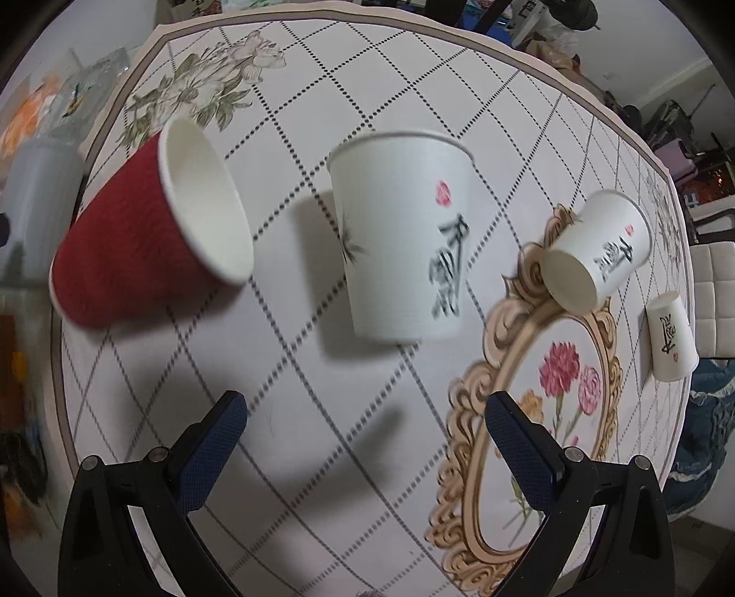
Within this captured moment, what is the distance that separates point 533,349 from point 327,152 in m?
0.197

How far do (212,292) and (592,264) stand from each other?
23.1cm

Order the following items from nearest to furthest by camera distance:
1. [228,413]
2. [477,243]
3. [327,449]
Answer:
1. [228,413]
2. [327,449]
3. [477,243]

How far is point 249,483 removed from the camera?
14.2cm

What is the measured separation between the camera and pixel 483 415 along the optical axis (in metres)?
0.168

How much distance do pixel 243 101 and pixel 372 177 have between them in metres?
0.147

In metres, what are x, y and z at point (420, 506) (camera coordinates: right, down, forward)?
(0.037, 0.143, 0.156)

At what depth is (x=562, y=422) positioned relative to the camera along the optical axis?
0.588ft

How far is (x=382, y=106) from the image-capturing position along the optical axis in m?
0.177

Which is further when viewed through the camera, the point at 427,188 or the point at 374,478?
the point at 374,478

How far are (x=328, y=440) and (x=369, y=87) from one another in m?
0.251

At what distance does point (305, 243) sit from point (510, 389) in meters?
0.166

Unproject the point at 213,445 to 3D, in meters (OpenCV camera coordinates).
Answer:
(-0.052, 0.049, 0.077)

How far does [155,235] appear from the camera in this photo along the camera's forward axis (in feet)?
0.254

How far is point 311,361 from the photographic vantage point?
15.5cm

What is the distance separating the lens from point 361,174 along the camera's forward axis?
11.1 centimetres

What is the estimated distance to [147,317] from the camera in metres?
0.141

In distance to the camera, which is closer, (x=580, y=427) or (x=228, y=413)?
(x=228, y=413)

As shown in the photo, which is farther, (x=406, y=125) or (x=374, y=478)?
(x=406, y=125)

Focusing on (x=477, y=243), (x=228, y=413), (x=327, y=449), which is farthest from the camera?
(x=477, y=243)

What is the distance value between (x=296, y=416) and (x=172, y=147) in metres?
0.155

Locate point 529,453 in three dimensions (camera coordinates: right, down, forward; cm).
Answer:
(5.1, 4.8, 6.9)

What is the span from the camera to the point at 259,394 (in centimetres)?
14.9
